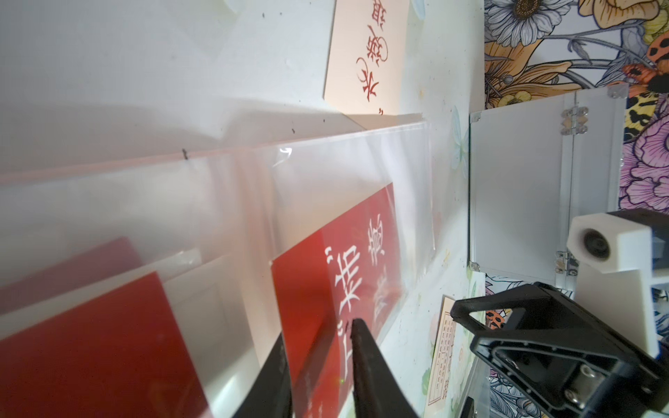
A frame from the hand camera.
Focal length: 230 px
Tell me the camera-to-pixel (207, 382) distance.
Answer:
3.6 in.
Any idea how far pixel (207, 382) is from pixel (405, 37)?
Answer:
10.7 in.
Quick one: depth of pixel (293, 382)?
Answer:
3.2 in.
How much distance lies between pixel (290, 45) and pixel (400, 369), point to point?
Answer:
11.0 in.
